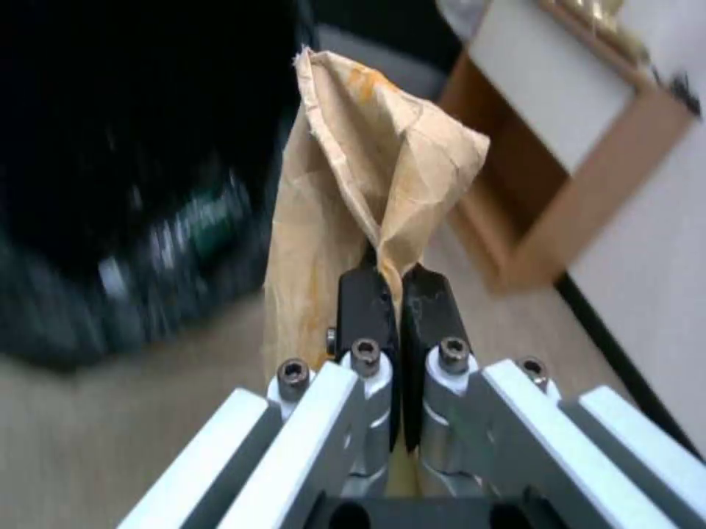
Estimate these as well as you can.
Need to know the nearer one: the spot at pixel (479, 264) or the spot at pixel (553, 117).
the spot at pixel (553, 117)

Need to know the nearer one: the spot at pixel (384, 267) or the spot at pixel (569, 303).
the spot at pixel (384, 267)

Need to know the nearer one: the spot at pixel (256, 314) or the spot at pixel (652, 217).
the spot at pixel (256, 314)

Distance of the spot at pixel (223, 362) from the lens? In inches, please.
approx. 19.8 in

Not the pixel distance, the real one: how far is the spot at pixel (652, 217) from the spot at pixel (553, 117)? In inches, please.
approx. 14.7 in

how far is the spot at pixel (384, 267) from the spot at pixel (223, 362) in real life
In inches, please.
approx. 17.6 in

